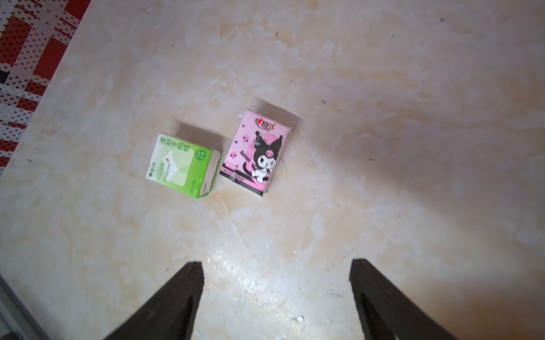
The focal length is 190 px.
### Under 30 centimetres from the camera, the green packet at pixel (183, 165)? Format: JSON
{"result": true}

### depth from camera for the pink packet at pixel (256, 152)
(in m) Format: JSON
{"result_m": 0.196}

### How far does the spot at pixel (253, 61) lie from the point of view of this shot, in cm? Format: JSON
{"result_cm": 23.7}

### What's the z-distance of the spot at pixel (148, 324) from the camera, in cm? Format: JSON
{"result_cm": 6.2}

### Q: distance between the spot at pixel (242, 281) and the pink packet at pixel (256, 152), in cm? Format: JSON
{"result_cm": 13.7}

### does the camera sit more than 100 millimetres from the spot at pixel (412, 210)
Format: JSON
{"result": true}

